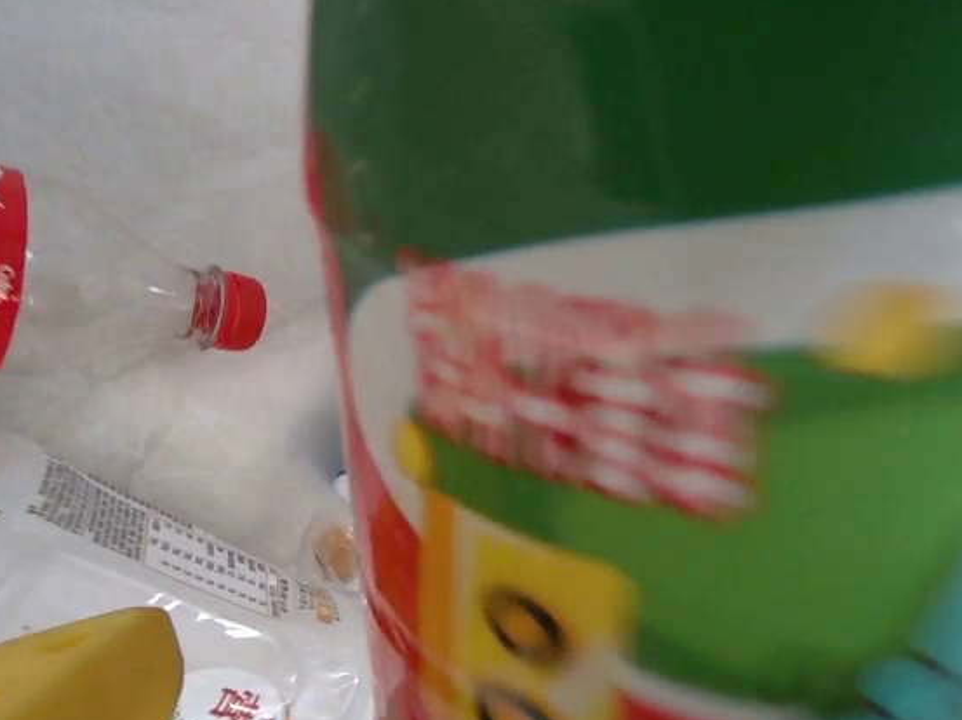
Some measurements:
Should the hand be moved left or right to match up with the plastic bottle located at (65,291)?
Should be left.
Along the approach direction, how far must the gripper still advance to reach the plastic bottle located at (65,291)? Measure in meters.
I'd say 0.126 meters.
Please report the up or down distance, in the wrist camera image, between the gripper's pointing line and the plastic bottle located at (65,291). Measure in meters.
The plastic bottle located at (65,291) is 0.009 meters up.
